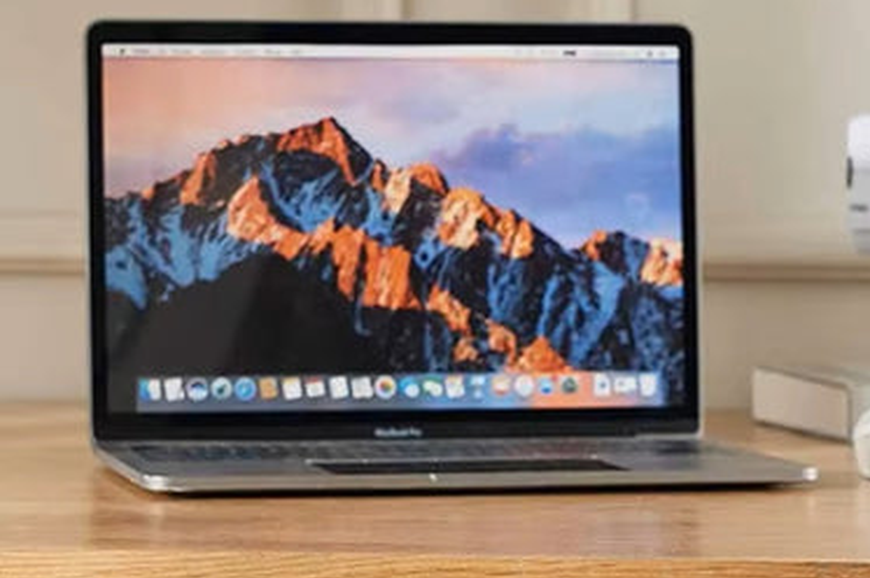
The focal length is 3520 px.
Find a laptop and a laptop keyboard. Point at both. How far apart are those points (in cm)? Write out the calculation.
Laptop: pixel (395, 259), depth: about 182.9 cm
Laptop keyboard: pixel (414, 453), depth: about 175.4 cm
Gap across the image: about 10.0 cm
Depth gap = 182.9 - 175.4 = 7.5 cm
Total distance = sqrt(gap across the image^2 + depth gap^2) = sqrt(10.0^2 + 7.5^2) = 12.5 cm
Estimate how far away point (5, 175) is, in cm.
214.8
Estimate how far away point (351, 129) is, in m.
1.835
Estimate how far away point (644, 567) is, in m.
1.432
